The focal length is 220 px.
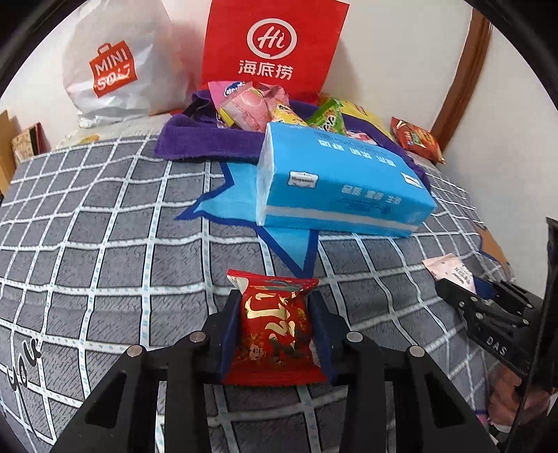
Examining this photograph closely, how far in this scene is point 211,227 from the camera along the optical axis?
0.155 metres

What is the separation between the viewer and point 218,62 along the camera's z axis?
10.46 inches

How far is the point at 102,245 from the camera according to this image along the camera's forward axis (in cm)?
12.2

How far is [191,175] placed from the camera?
188 mm

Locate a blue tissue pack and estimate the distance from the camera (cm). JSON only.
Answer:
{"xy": [334, 180], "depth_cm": 13.4}

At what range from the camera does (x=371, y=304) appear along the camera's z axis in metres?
0.140

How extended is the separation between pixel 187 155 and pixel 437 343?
28.1cm

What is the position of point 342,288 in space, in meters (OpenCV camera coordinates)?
(0.048, 0.033, 0.145)

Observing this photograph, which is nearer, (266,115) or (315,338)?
(315,338)

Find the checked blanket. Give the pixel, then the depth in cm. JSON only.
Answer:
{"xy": [105, 227], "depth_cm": 13.3}

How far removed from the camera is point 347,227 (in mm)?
176

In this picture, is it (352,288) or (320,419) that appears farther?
(352,288)

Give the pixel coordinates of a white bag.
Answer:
(114, 62)

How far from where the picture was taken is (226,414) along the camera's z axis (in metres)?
0.078

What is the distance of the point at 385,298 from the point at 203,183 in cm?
18.2

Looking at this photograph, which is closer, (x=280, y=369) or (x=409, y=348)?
(x=409, y=348)

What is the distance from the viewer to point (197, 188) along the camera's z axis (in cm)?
17.8

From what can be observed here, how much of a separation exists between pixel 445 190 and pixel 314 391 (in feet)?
1.477

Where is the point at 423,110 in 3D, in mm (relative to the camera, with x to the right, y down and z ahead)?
(457, -406, 448)

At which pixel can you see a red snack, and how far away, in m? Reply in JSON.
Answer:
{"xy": [276, 327], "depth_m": 0.096}

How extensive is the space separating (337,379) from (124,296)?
124mm
